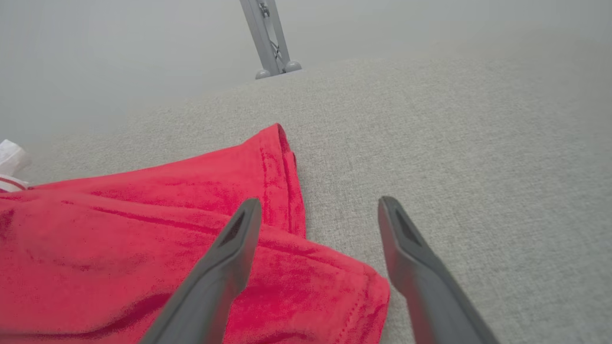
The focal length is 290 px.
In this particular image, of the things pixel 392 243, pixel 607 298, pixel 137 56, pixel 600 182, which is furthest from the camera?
pixel 137 56

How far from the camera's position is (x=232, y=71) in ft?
2.22

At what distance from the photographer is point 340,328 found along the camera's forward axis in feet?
0.41

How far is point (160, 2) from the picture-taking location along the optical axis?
567 millimetres

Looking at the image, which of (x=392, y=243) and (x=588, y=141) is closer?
(x=392, y=243)

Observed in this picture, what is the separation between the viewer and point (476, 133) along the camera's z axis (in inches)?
8.14

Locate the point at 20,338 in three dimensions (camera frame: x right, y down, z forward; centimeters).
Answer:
(-15.0, 8.8, 15.2)

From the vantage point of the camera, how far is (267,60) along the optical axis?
67.2 centimetres

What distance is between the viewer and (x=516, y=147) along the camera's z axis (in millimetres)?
190

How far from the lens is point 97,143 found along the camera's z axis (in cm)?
32.8

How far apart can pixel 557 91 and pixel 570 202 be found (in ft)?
0.40

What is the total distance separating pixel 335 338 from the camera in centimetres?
12.4

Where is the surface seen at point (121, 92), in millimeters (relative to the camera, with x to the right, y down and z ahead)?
(-436, -187, 685)

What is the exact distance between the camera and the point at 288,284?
0.14m

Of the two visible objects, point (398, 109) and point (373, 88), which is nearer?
point (398, 109)

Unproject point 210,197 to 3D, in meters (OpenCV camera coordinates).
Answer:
(-0.063, 0.017, 0.195)

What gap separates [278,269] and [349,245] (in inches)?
1.67

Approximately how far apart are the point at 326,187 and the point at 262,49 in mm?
554

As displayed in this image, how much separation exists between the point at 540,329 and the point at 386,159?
4.76 inches

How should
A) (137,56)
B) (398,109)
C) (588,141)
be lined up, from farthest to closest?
(137,56) > (398,109) > (588,141)

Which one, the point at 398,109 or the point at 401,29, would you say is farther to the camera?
the point at 401,29

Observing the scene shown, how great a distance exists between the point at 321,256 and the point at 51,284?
146mm

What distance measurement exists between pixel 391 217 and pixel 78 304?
0.538 feet
